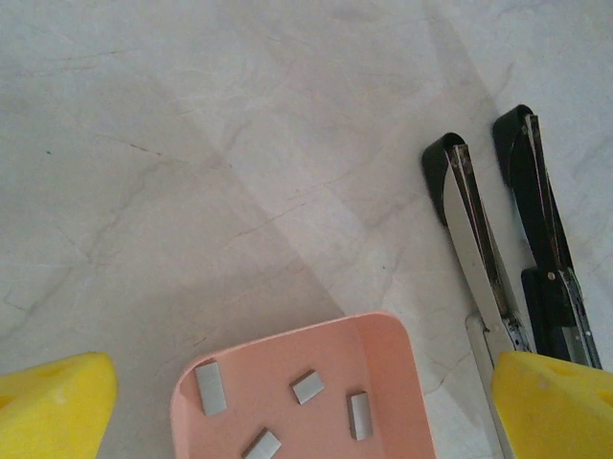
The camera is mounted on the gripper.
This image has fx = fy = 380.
Looking from the camera, how much further away is the stapler near x=476, y=251 than the spot at pixel x=59, y=98 (m)? A rough figure will do. 0.07 meters
Let me know whether the spot at pixel x=354, y=203 is farther from the camera than 0.1 meters. Return a boolean. true
how far apart the spot at pixel x=354, y=203 and the stapler near x=476, y=251
[m] A rough figure will do. 0.09 meters
Is the spot at pixel x=135, y=92 out past 0.1 meters from the camera? Return a boolean. true
So how far away from us is the spot at pixel x=558, y=332 in this picture (m)? A rough figure will do. 0.31 meters
i need the depth for the spot at pixel x=380, y=439
[m] A rough figure will do. 0.24 meters
